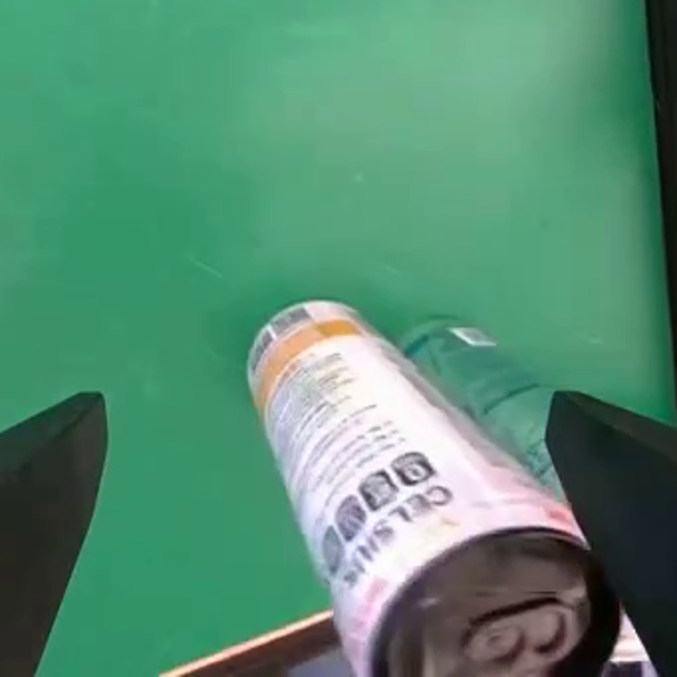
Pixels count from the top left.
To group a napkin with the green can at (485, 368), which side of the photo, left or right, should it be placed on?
right
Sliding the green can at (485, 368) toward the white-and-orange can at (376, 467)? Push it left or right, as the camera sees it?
left
